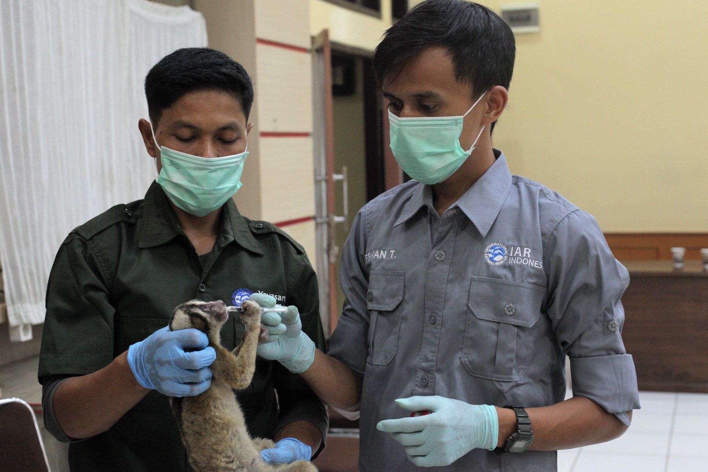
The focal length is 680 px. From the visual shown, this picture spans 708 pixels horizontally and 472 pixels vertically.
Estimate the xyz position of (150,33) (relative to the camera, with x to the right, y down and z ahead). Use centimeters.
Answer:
(-97, -97, 324)

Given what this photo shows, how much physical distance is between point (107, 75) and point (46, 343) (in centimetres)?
193

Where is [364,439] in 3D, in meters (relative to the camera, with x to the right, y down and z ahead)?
(0.02, 0.44, 1.49)

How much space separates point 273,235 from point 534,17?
19.2 feet

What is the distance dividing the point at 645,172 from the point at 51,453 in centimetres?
568

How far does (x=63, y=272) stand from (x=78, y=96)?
167cm

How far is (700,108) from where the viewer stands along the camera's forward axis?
20.6 ft

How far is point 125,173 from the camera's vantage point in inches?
121

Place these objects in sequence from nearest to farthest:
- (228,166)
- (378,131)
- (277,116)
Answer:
(228,166)
(277,116)
(378,131)

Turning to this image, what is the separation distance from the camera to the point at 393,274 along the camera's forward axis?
1457 millimetres

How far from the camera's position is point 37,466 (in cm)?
164

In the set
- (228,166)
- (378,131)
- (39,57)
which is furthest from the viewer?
(378,131)

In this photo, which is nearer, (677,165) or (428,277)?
(428,277)

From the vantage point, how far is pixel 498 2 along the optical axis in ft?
22.4

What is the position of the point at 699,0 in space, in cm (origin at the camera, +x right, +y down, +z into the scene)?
(313, -213, 620)

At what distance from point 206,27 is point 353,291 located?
109 inches

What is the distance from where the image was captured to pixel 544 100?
22.2ft

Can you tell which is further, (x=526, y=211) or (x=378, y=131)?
(x=378, y=131)

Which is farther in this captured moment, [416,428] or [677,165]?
[677,165]

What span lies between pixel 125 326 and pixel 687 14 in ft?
20.9

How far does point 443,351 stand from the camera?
137 centimetres

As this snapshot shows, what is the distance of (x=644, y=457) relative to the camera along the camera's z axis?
4.15 meters

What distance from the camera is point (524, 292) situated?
133cm
